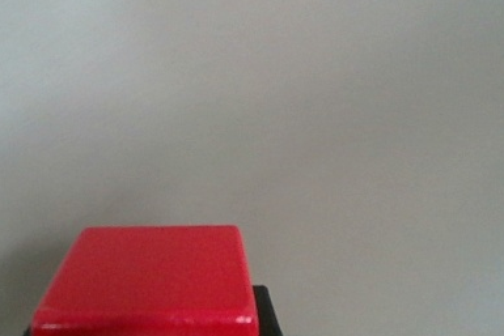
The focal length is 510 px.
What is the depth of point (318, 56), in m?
0.33
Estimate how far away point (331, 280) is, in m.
0.33
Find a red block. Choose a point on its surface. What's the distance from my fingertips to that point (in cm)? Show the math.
Where the fingertips would meet: pixel (158, 312), depth ~ 16.4 cm
Red block: pixel (147, 323), depth ~ 10.7 cm
Forward = object depth - fingertip depth = 10.7 - 16.4 = -5.7 cm
Right of the fingertips ~ 0.1 cm
Down from the fingertips ~ -1.9 cm
Total distance = sqrt(forward**2 + right**2 + down**2) = sqrt((-5.7)**2 + 0.1**2 + (-1.9)**2) = 6.0 cm
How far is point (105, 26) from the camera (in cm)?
27.4
